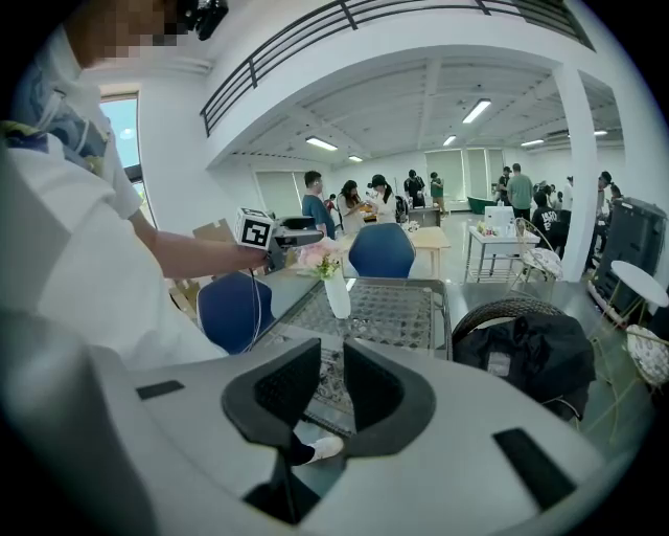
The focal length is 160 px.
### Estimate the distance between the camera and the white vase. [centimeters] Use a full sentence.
The image puts the white vase at a depth of 52 cm.

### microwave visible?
no

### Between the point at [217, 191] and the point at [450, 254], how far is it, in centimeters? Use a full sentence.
The point at [217, 191] lies at a distance from the point at [450, 254] of about 478 cm.

